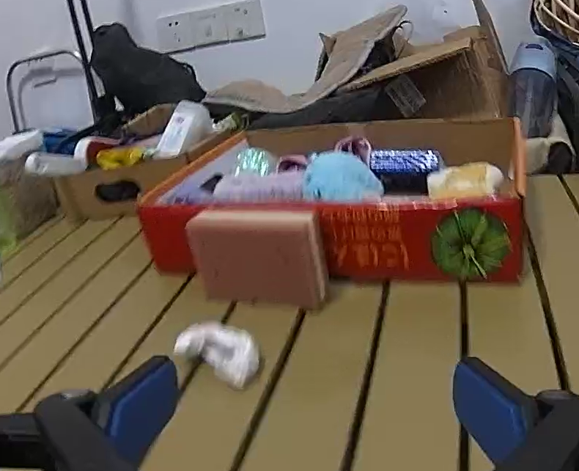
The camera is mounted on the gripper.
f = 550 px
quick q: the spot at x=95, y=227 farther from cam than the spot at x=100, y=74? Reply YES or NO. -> NO
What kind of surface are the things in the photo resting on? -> They are on a tan, slatted surface with dark gaps between the slats.
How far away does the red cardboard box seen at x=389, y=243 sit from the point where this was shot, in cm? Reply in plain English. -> About 38.9 cm.
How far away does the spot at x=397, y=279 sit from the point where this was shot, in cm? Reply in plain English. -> It's roughly 40.2 cm from the lens.
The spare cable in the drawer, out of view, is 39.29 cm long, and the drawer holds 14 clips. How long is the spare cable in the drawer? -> The spare cable is 39.29 cm long.
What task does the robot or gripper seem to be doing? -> Picking up or sorting tabletop items
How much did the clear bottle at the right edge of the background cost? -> The photo can't show what the bottle cost, so I can't tell.
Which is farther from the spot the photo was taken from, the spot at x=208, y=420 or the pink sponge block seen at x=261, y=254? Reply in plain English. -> Farther: the pink sponge block seen at x=261, y=254
